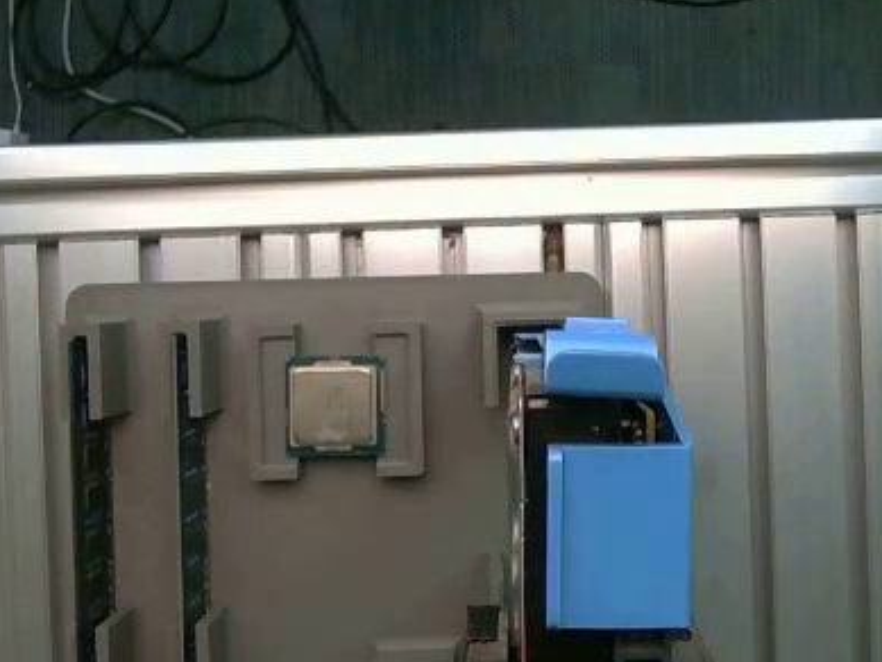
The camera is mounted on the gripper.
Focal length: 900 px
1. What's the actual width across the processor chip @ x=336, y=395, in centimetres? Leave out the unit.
3.5
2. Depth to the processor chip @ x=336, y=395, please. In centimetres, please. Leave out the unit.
33.4
